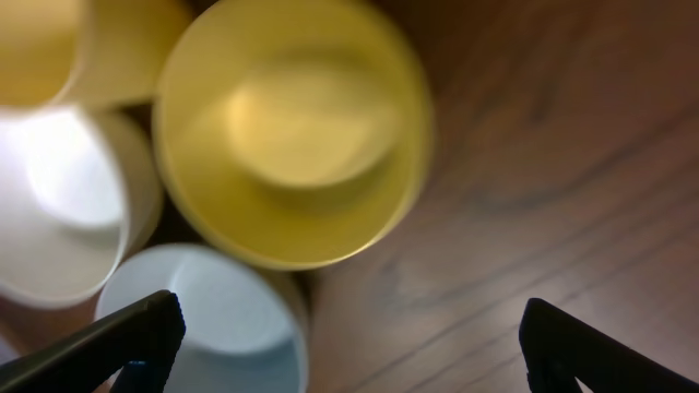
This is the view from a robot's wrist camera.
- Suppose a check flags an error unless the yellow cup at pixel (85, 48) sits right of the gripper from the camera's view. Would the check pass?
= no
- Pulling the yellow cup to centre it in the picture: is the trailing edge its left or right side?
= left
